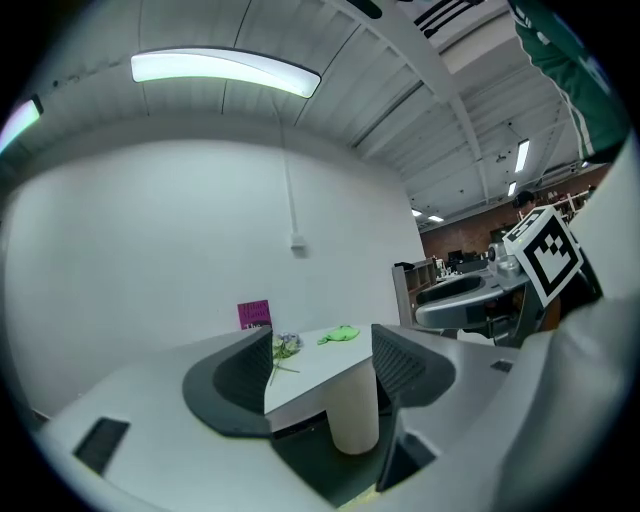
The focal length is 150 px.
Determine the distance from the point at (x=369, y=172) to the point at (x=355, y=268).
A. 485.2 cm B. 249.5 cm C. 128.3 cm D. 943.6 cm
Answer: C. 128.3 cm
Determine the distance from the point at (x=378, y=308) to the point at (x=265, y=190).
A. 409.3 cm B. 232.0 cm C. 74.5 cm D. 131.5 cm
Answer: D. 131.5 cm
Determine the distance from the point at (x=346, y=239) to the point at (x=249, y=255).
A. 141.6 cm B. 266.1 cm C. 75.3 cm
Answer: C. 75.3 cm
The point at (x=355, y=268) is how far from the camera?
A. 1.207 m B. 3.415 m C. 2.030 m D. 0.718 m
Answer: A. 1.207 m
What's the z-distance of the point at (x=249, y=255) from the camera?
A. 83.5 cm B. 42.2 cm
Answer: A. 83.5 cm
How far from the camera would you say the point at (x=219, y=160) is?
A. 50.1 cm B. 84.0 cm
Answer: B. 84.0 cm
